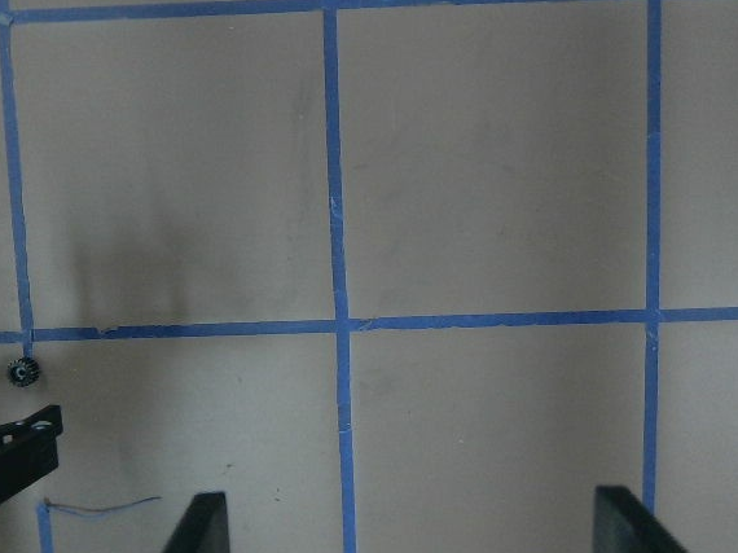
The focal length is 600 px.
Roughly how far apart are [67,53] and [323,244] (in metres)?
0.237

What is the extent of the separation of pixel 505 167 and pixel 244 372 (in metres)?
0.255

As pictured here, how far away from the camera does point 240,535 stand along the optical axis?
1.581ft

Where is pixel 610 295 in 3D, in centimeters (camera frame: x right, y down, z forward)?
(18.5, 1.5, 46.3)

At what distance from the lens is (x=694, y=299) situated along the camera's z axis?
18.22 inches

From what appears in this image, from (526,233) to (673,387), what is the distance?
0.168 m

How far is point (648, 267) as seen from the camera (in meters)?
0.461

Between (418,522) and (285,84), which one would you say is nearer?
(285,84)

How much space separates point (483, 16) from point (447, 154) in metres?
0.103

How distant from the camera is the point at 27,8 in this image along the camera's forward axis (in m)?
0.446

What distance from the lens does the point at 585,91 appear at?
0.449 m

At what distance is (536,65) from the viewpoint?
0.448m

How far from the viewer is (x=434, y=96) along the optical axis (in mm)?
450

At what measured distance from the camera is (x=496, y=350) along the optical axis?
0.467m

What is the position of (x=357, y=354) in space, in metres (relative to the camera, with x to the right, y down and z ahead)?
(-0.009, 0.061, 0.468)

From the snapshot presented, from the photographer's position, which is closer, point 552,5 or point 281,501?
point 552,5

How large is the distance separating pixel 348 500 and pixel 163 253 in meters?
0.243

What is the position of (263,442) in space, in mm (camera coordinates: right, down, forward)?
(-84, 131, 475)

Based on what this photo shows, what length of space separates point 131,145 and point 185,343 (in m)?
0.156

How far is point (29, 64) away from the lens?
0.450m
